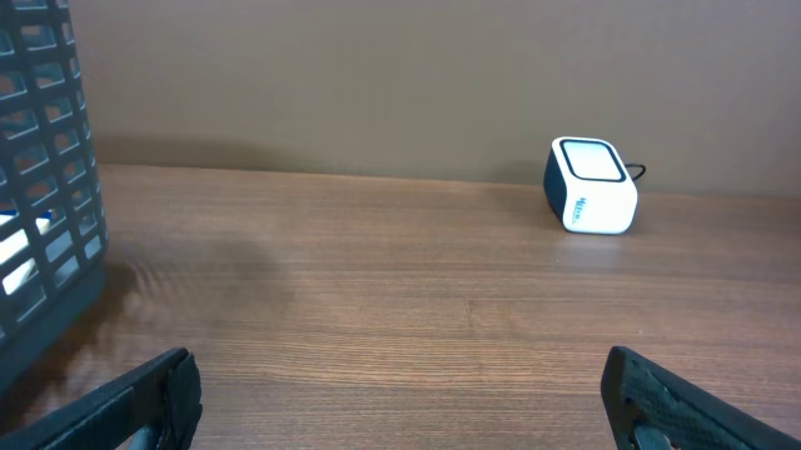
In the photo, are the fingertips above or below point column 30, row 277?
below
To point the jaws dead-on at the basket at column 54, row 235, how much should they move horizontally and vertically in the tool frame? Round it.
25 cm left and 6 cm down
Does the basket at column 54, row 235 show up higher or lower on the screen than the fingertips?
higher
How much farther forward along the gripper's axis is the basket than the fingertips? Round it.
about 18 cm
